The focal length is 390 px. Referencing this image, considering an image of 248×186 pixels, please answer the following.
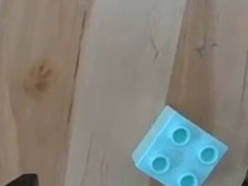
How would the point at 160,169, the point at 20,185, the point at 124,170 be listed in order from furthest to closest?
the point at 124,170 > the point at 160,169 > the point at 20,185

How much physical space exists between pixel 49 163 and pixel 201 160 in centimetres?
7.6

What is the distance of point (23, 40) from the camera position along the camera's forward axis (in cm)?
18.6

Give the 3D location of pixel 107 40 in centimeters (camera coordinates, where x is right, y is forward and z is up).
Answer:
(-0.8, 19.0, 2.5)

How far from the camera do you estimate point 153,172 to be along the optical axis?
0.178 metres

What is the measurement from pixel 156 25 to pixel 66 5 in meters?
0.044

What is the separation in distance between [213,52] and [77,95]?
70mm

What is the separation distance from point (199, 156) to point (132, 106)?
0.041 metres

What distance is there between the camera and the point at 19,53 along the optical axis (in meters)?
0.187

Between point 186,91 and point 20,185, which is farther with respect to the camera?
point 186,91

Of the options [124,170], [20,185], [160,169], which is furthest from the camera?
[124,170]

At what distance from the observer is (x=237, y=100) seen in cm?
20.0

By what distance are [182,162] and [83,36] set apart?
0.249 ft

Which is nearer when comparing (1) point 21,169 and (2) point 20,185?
(2) point 20,185

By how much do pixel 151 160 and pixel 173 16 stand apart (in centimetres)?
7.0

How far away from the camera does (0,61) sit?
0.611 feet

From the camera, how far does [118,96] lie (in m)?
0.194

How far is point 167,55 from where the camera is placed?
0.635 feet

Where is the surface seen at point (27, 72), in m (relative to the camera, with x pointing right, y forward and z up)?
(-0.047, 0.188, 0.010)

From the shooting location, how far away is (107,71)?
19.2 centimetres

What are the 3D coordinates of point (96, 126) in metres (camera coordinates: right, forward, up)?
(-0.014, 0.195, -0.017)

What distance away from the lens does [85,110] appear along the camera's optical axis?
193 mm
